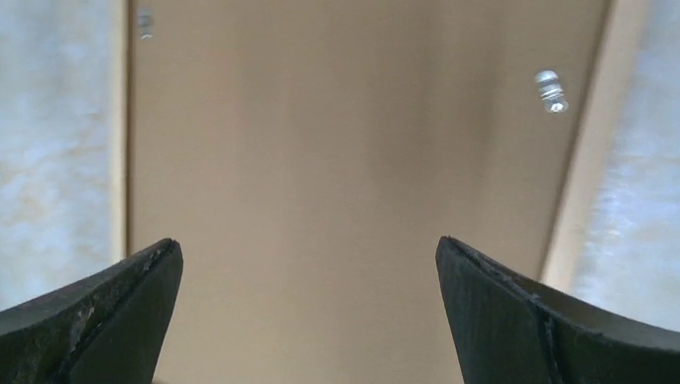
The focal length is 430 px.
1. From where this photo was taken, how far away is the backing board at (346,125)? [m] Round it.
0.28 m
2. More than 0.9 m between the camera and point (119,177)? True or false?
false
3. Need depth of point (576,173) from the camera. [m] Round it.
0.25 m
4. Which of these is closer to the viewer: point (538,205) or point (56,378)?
point (56,378)
